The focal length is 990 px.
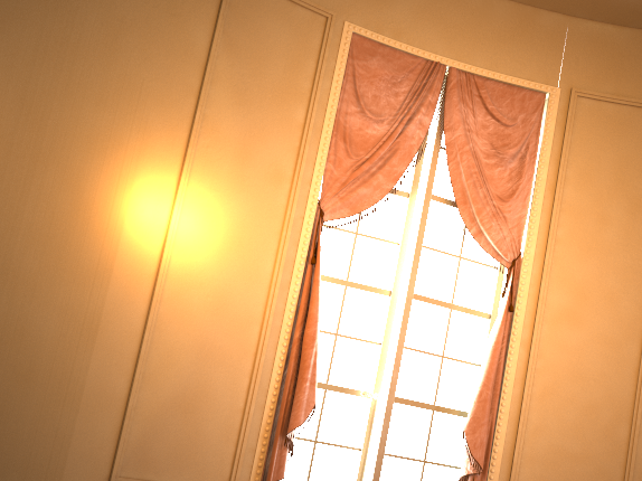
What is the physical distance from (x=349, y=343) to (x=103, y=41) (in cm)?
219

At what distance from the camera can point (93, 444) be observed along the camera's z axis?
4.89 m

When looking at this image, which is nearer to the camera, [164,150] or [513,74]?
[164,150]

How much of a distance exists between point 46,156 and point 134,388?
121cm

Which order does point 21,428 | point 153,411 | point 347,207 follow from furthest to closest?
point 347,207 → point 153,411 → point 21,428

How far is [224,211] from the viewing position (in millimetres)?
5387

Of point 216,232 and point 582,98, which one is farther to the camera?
point 582,98

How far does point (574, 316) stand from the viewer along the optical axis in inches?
230

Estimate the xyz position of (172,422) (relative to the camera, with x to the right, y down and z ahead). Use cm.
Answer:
(-76, 93, 515)

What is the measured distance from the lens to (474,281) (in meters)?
6.07

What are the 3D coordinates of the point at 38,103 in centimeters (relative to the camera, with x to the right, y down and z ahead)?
(-128, -62, 468)

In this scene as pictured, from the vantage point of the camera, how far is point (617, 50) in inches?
243

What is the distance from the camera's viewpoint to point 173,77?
5.24 meters

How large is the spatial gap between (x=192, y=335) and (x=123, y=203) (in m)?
0.77

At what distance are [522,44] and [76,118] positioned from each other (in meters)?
2.84

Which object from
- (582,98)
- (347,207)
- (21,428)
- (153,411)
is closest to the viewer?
(21,428)

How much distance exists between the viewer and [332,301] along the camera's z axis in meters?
5.88

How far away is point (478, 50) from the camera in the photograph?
20.1ft

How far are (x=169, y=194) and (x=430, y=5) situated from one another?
208 centimetres

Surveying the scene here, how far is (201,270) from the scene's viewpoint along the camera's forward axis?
17.4 ft

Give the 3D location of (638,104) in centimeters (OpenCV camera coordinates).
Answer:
(198, -85, 607)

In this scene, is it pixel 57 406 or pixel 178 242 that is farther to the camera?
pixel 178 242

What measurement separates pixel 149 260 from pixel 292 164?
102 centimetres
